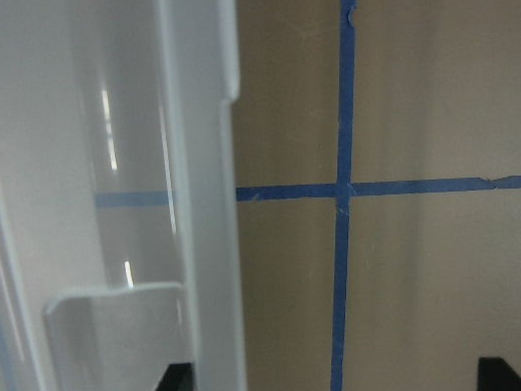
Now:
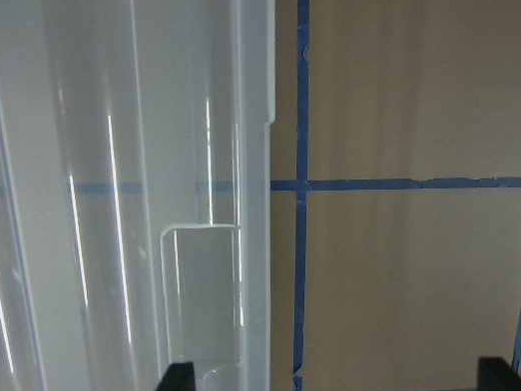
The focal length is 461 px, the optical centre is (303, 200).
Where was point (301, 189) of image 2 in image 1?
[343, 194]
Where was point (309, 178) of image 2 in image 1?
[354, 180]
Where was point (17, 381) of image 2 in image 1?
out of view
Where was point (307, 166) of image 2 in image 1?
[351, 164]
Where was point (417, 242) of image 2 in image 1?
[484, 256]
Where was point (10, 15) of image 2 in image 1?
out of view
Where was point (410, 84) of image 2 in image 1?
[485, 56]
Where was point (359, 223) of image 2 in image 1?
[414, 235]
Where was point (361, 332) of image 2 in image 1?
[413, 365]
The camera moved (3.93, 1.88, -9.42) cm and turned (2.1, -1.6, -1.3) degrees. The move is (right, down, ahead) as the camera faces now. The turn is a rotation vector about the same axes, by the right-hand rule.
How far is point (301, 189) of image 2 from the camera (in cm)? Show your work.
Match in image 1: (343, 194)
Lens distortion: small
Without the rotation = (343, 194) rotated by (-2.1, 1.6, 1.3) degrees = (356, 212)
Disparity in x = 356 - 301 = 55 px
Pixels from centre = 356 - 303 = 53 px
Depth = (focal length × move right - pixels from centre × move ahead) / disparity = (461 × 3.93 - 53 × (-9.42)) / 55 = (1811.73 - (-499.26)) / 55 = 2310.99 / 55 = 42.0 cm
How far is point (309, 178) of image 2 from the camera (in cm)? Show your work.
Match in image 1: (354, 180)
Lens distortion: small
Without the rotation = (354, 180) rotated by (-2.1, 1.6, 1.3) degrees = (367, 198)
Disparity in x = 367 - 309 = 58 px
Pixels from centre = 367 - 303 = 64 px
Depth = (focal length × move right - pixels from centre × move ahead) / disparity = (461 × 3.93 - 64 × (-9.42)) / 58 = (1811.73 - (-602.88)) / 58 = 2414.61 / 58 = 41.6 cm
